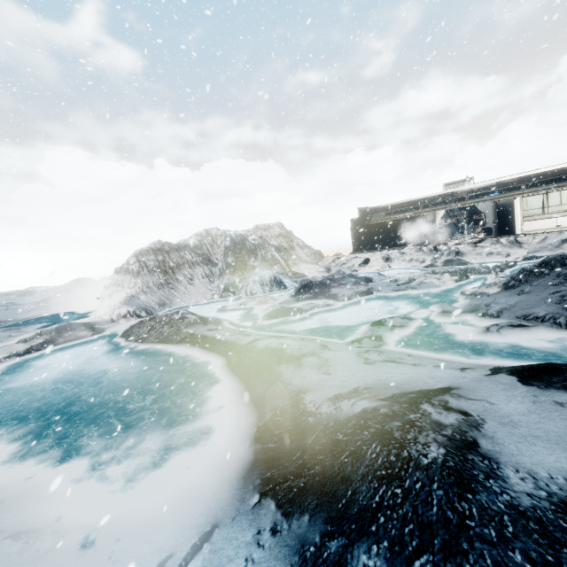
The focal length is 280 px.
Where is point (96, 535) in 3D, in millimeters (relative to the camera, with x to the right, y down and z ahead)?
(-2400, 3228, 3631)

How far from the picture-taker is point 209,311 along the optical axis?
17.8m

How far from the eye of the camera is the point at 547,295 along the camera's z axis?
828 centimetres

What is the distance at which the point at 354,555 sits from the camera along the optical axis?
101 inches

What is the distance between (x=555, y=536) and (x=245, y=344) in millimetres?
7447

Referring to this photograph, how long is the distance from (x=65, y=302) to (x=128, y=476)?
34.4m

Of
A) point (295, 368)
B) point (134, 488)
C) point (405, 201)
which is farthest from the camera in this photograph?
point (405, 201)

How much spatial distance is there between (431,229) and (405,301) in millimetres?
15551

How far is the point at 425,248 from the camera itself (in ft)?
73.3

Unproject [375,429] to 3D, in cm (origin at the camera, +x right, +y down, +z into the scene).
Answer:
(119, 189, 367)

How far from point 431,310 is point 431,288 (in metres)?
3.42

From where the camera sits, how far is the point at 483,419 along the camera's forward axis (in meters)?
3.58

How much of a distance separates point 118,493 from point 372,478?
3912mm

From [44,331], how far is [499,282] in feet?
69.8

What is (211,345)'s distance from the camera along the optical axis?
9.89 metres

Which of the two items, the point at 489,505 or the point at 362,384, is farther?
the point at 362,384

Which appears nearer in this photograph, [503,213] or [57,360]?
[57,360]

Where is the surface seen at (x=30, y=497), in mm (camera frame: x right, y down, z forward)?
(-3959, 3349, 4438)

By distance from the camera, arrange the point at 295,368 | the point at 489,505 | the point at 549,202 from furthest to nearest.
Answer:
1. the point at 549,202
2. the point at 295,368
3. the point at 489,505

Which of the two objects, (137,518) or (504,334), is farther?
(504,334)

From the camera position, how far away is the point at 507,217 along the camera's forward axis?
21.4 metres

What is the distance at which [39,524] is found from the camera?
3.93 metres

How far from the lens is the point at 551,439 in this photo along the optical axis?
3201 millimetres
